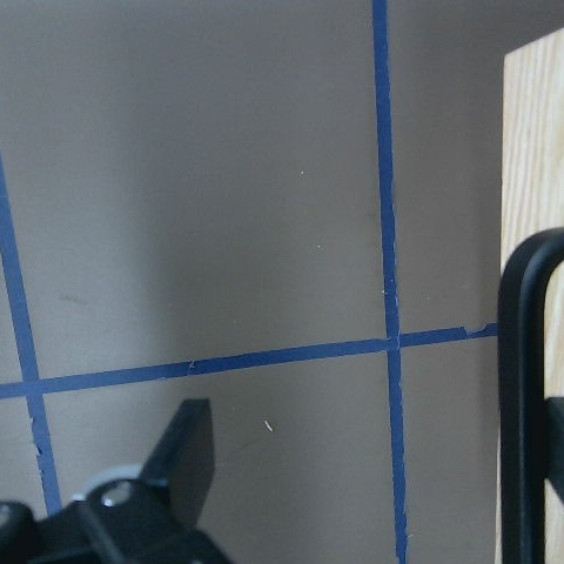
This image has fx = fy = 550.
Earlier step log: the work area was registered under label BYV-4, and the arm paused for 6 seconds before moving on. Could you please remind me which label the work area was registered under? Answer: The work area was registered under label BYV-4.
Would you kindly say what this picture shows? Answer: It shows a grey-brown surface marked with blue tape lines, with a pale wooden piece and a black curved bar at the right and dark gripper parts at the lower left.
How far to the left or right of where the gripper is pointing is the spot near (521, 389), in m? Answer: right: 0.034
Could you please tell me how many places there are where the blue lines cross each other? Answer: There are two places where the blue lines cross.
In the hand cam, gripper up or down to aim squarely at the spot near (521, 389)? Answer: up
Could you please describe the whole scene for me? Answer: A plain grey-brown surface is divided by strips of blue tape into a grid. Light-coloured wood with visible grain runs along the right side, with a rounded black bar in front of it. Dark mechanical parts reach in from the lower left corner.
